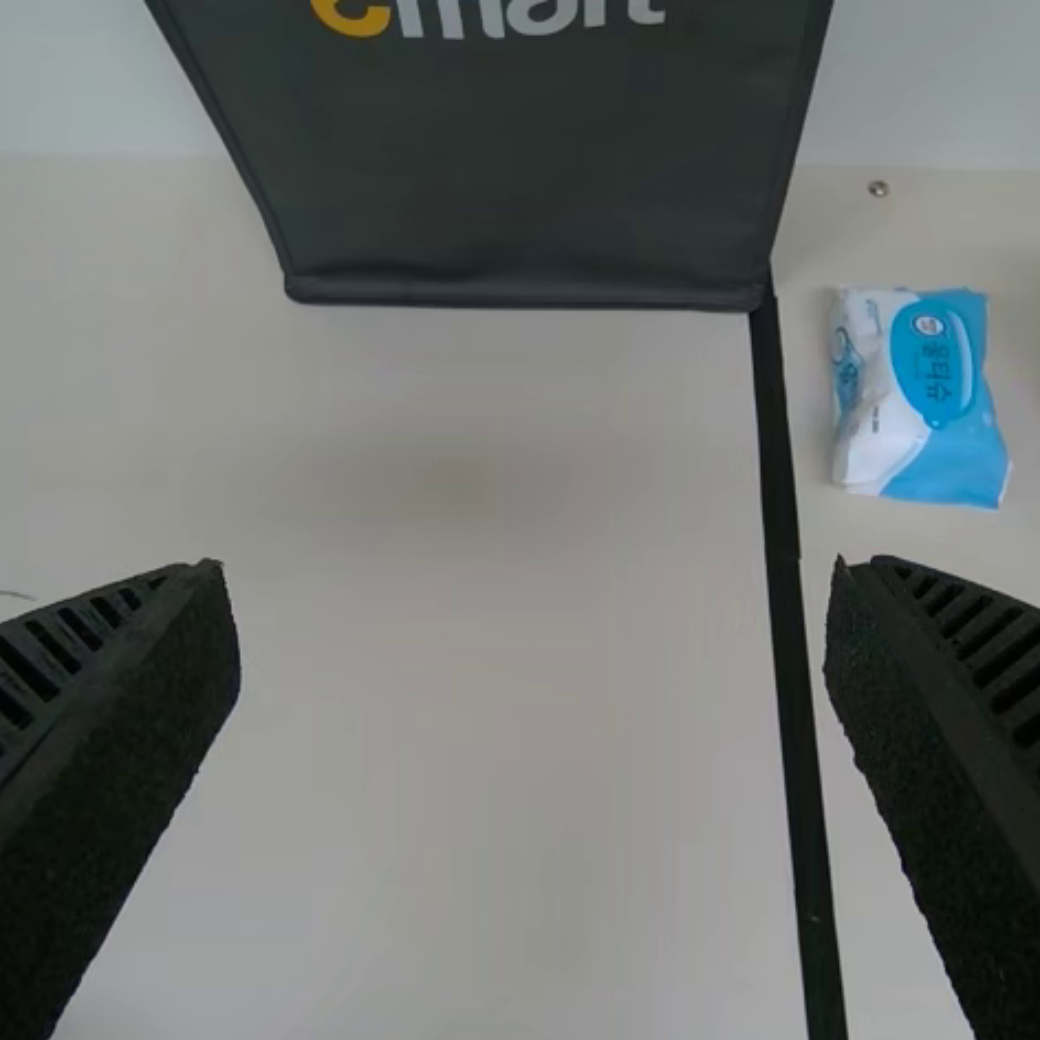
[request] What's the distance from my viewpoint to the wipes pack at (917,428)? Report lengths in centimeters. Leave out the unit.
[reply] 44.8
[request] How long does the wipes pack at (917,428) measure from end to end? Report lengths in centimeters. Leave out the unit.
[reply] 11.8
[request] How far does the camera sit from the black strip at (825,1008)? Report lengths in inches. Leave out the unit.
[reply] 15.0
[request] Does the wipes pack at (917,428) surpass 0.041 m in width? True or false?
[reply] true
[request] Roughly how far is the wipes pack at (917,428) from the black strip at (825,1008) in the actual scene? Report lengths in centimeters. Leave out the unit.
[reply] 28.1
